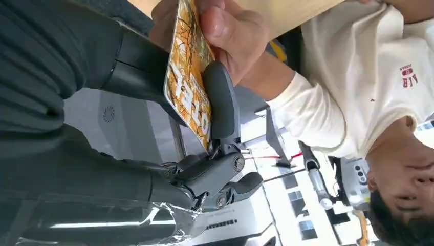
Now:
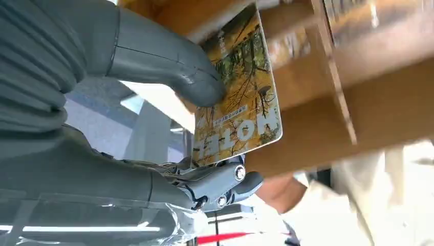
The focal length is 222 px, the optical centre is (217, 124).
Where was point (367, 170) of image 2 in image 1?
[334, 47]
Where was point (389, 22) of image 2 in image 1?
out of view
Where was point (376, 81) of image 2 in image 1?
out of view
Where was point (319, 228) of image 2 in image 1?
[292, 107]
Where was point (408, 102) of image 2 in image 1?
out of view
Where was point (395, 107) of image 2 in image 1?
out of view
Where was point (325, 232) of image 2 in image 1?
[298, 110]
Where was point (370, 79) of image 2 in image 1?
out of view
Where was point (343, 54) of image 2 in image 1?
out of view
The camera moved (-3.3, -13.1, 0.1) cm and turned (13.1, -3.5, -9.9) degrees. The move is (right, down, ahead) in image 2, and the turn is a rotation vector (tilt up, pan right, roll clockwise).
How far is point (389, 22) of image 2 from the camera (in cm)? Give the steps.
Match in image 1: out of view, so can't triangulate
Estimated depth: about 15.7 cm
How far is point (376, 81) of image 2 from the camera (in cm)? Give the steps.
Match in image 1: out of view, so can't triangulate
Estimated depth: about 18.2 cm
